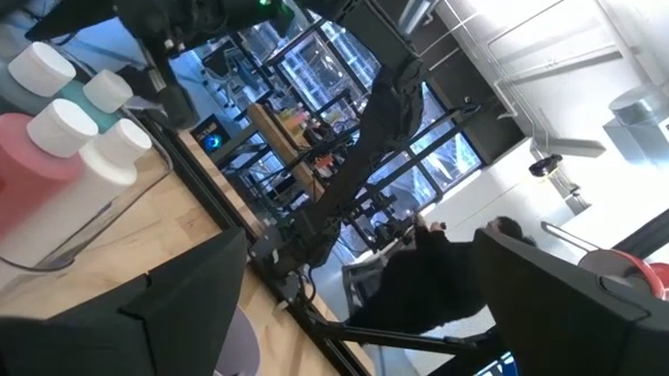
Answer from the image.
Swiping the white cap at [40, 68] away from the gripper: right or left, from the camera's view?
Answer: Left
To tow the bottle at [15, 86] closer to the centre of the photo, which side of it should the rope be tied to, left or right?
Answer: Right
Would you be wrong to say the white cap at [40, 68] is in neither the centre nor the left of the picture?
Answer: Yes
